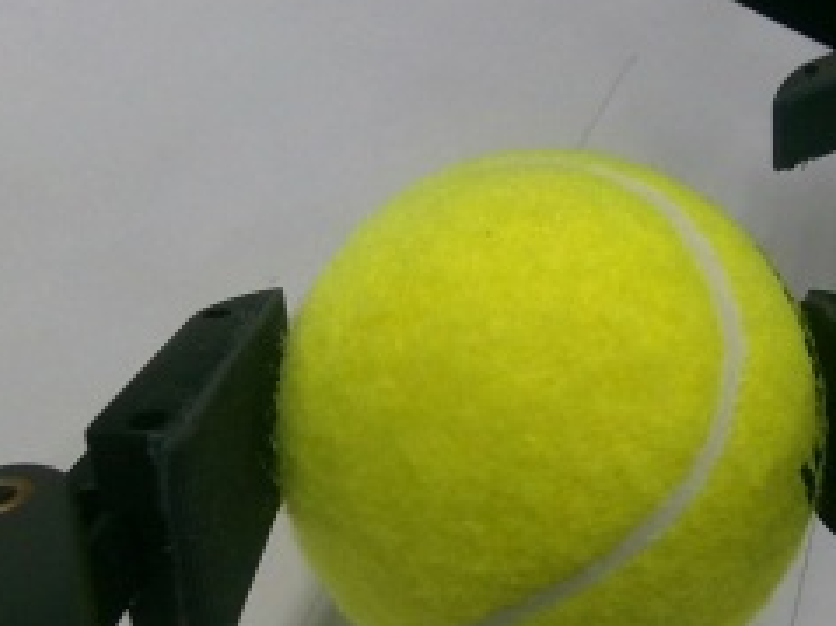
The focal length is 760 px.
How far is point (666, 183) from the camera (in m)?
0.09
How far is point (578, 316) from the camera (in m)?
0.08
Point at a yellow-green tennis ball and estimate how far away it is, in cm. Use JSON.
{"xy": [547, 407], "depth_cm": 7.8}
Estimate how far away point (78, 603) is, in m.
0.06
